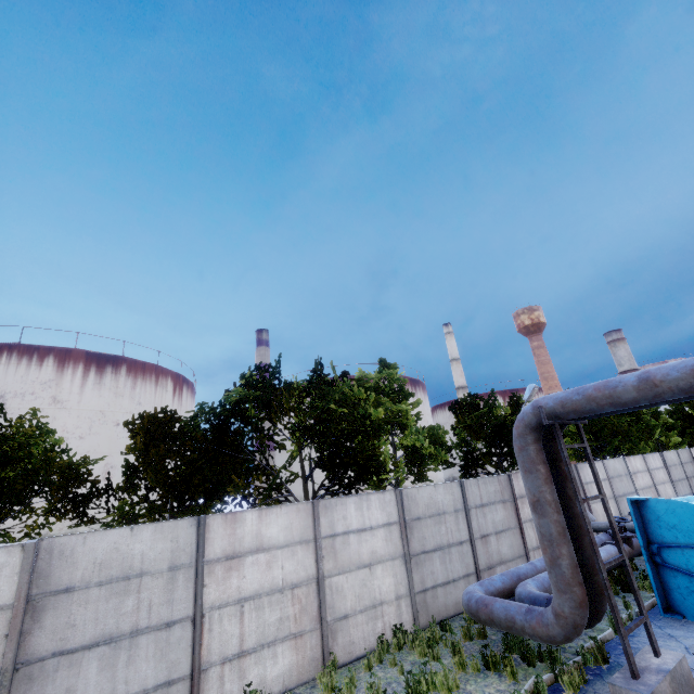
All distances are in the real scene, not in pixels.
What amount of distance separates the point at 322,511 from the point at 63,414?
6554cm

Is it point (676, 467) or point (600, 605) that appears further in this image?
point (676, 467)

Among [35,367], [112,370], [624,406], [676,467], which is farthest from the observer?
[112,370]

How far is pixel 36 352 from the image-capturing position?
57.3 metres

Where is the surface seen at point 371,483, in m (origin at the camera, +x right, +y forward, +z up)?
(1.34, 19.05, -7.47)

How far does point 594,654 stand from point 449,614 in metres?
4.07

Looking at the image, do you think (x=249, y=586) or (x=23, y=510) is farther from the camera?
(x=23, y=510)

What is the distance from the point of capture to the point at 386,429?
12602 millimetres

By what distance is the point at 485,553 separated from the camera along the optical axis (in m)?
11.9

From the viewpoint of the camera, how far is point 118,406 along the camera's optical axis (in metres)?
62.6

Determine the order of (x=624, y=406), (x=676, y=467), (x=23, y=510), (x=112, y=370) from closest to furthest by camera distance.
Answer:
1. (x=624, y=406)
2. (x=23, y=510)
3. (x=676, y=467)
4. (x=112, y=370)

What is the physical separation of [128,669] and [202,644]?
1.28 metres

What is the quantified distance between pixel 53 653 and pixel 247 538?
360cm

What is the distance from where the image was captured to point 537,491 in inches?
282

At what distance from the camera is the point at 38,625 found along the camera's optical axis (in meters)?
6.02

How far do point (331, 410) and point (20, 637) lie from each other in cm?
869

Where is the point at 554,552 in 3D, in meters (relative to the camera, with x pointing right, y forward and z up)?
(4.04, 6.76, -4.00)

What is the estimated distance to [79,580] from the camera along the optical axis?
6.48m

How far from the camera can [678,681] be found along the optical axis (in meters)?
5.84

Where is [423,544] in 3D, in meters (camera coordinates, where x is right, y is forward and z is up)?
(2.35, 10.69, -6.10)

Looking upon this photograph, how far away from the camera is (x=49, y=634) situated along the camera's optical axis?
604 cm

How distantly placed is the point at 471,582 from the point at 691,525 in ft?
20.1

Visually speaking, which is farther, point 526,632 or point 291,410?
point 291,410
